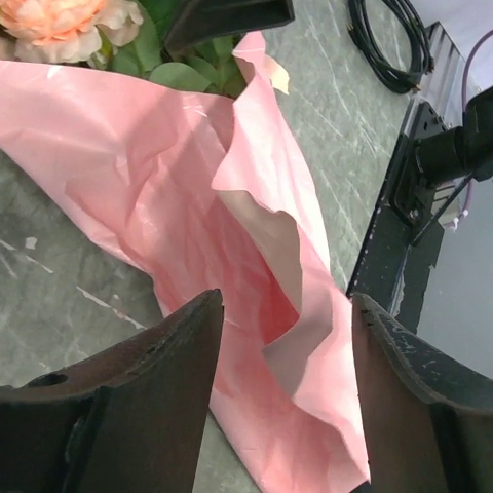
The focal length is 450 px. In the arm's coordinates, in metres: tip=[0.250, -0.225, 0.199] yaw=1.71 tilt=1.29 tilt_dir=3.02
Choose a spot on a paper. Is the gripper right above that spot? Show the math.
Paper: at (169, 168)
Where the gripper would land: (101, 339)
Offset right in the image ~ 0.017 m
Offset up in the image ~ 0.113 m
Image right, in the arm's axes = (cos(yaw), sin(yaw)) = (cos(1.71), sin(1.71)) = (-0.139, 0.990)
Image up, in the arm's axes = (-sin(yaw), cos(yaw)) = (-0.990, -0.139)
Move = offset right * image right + offset up * image up = 0.017 * (-0.139, 0.990) + 0.113 * (-0.990, -0.139) = (-0.114, 0.001) m
New position = tip + move = (0.250, -0.225) + (-0.114, 0.001) = (0.136, -0.224) m
Distance to move = sqrt((-0.114)**2 + 0.001**2) = 0.114 m
Lined up (within 0.02 m)? 0.114 >= 0.02, so no
